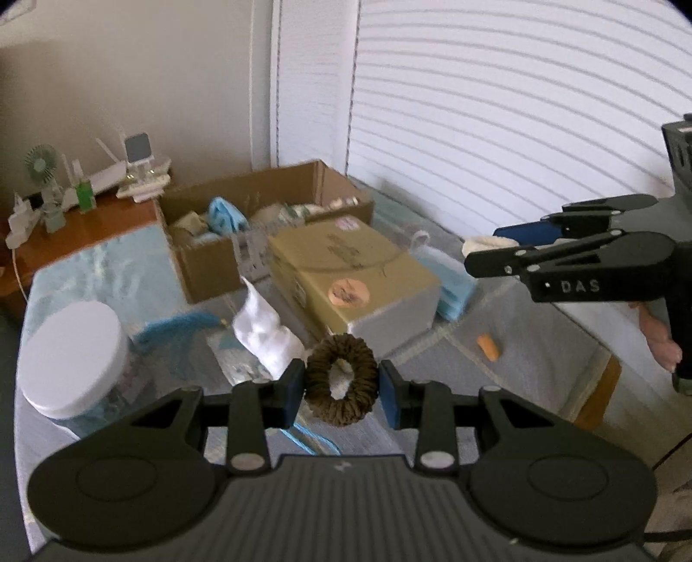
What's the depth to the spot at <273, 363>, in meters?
0.206 meters
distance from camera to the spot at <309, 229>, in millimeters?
298 millimeters
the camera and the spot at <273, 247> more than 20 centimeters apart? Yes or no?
yes
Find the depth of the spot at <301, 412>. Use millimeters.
222 millimeters
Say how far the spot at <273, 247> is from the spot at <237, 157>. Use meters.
0.823 meters
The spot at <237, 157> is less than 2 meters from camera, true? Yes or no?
yes
